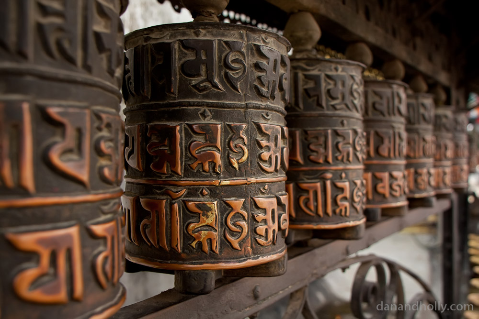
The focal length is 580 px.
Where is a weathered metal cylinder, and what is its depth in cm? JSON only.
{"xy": [206, 147], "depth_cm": 69.4}
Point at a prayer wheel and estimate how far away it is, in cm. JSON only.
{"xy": [325, 138], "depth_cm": 92.7}
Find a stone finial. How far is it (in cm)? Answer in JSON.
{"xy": [302, 32], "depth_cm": 97.8}
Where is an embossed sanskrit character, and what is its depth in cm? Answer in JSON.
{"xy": [70, 144], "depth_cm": 53.9}
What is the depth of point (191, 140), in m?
0.69
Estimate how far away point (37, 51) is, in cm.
52.1
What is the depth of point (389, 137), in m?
1.16
